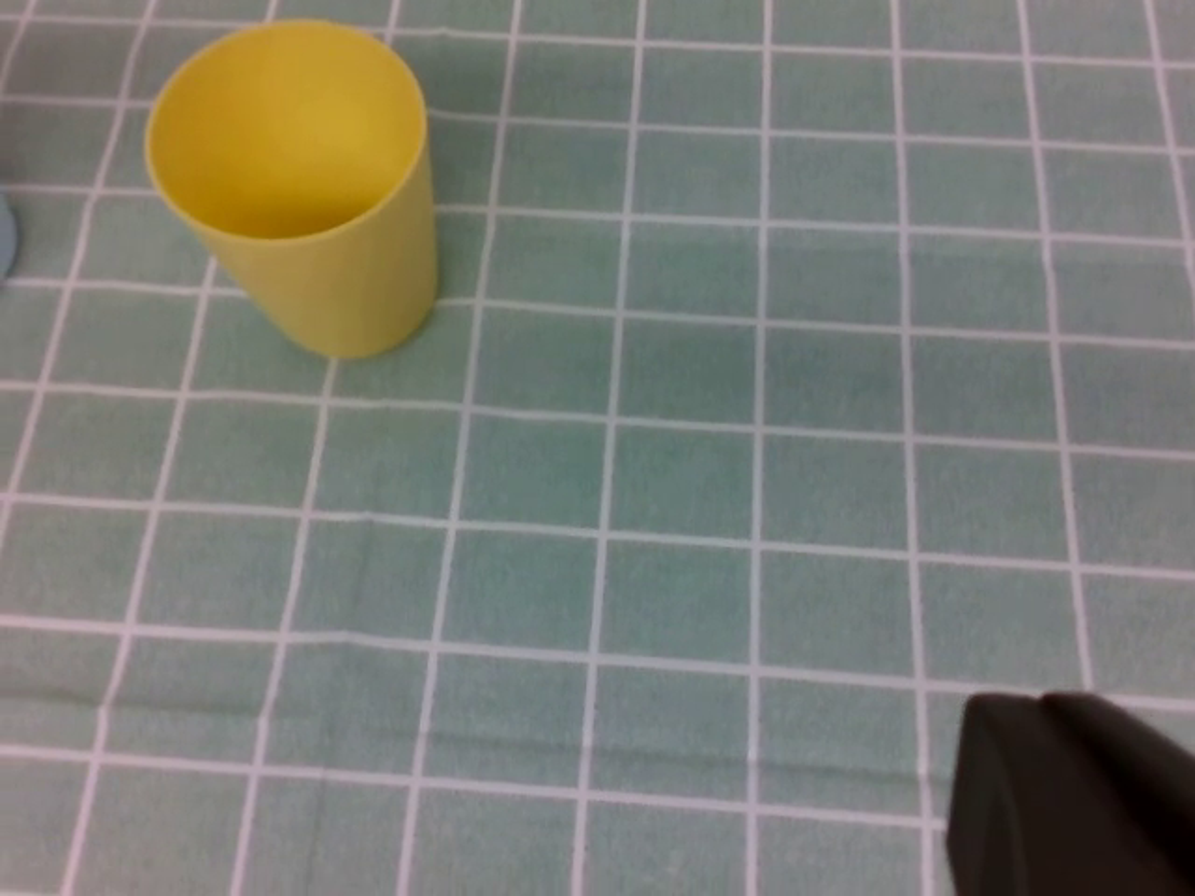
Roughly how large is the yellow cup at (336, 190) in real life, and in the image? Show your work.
Real size ≈ 10.2 cm
Edge pixels: (208, 46), (434, 299)
Size in pixels = √((434 - 208)² + (299 - 46)²) = 339 px
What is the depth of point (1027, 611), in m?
0.35
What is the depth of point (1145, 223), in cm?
40.8
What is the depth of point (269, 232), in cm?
38.4
